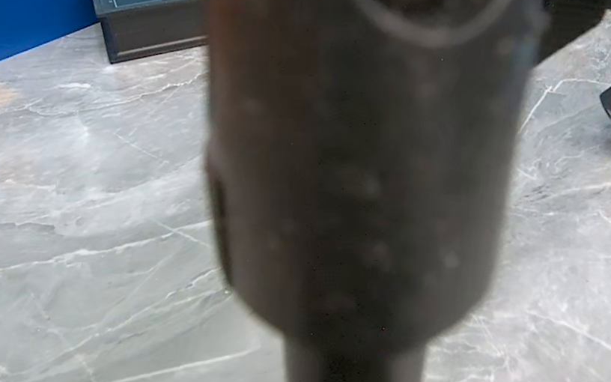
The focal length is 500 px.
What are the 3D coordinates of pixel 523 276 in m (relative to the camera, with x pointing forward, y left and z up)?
(0.214, -0.096, -0.034)

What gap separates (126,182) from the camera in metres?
0.290

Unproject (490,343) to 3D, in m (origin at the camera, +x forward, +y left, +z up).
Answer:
(0.191, -0.071, -0.054)

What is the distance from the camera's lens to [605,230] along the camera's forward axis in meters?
0.230

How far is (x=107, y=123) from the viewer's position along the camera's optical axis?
34.3cm

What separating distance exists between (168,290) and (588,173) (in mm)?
222

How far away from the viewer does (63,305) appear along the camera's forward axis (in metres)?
0.226

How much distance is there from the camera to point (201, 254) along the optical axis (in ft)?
0.795

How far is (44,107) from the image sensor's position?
36.7 centimetres

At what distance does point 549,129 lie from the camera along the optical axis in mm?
300

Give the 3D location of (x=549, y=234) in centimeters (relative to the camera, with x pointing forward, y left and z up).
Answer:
(23.1, -11.6, -1.9)

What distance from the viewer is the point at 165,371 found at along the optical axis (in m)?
0.197

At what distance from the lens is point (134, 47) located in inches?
16.61
